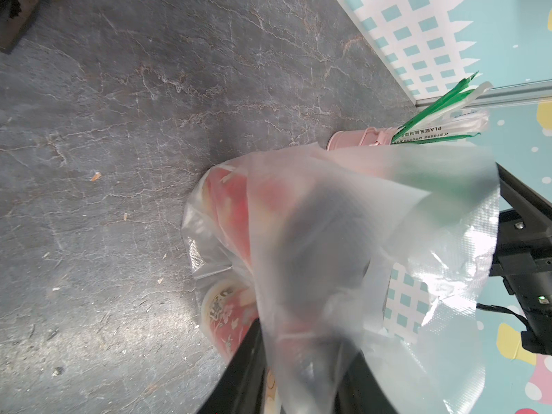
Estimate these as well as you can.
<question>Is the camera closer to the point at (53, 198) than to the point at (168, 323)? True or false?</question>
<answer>true</answer>
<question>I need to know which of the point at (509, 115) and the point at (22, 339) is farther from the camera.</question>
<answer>point at (509, 115)</answer>
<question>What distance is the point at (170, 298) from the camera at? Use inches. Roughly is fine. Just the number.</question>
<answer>11</answer>
